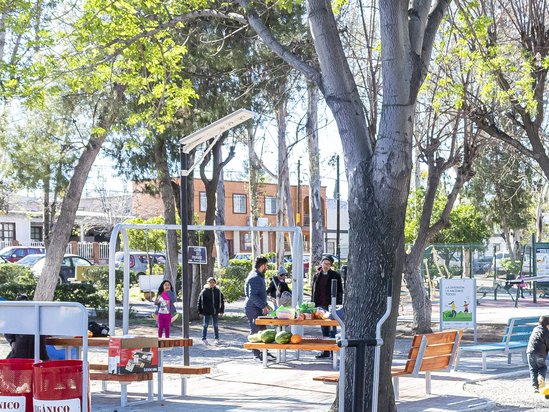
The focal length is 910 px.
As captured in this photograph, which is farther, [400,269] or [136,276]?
[136,276]

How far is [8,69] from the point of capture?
11.0 m

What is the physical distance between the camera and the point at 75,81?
11.1m

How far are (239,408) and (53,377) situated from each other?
4.25 m

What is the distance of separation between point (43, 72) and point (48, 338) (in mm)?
3473

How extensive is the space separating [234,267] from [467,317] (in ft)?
63.5

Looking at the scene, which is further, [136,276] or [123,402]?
[136,276]

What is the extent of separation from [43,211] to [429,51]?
5528cm

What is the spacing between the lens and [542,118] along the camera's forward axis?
16505 mm

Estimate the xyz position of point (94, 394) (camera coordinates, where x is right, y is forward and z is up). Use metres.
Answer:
(-2.39, 12.03, -2.51)

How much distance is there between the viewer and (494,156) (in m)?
39.8

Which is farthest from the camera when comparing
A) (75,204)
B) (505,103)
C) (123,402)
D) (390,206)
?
(75,204)

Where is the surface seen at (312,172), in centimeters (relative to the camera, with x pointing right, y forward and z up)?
(126, 3011, 110)

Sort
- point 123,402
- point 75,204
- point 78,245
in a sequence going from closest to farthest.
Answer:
1. point 123,402
2. point 75,204
3. point 78,245

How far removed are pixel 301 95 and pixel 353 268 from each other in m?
21.8

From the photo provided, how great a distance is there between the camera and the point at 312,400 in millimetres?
11233

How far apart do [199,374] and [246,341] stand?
499 centimetres

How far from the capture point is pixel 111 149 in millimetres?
25606

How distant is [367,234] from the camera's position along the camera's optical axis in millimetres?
8375

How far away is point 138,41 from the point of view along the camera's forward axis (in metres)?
11.4

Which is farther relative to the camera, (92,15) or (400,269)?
(92,15)

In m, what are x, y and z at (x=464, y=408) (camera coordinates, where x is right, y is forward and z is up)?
(2.17, 10.15, -2.31)

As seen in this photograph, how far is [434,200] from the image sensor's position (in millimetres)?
18942
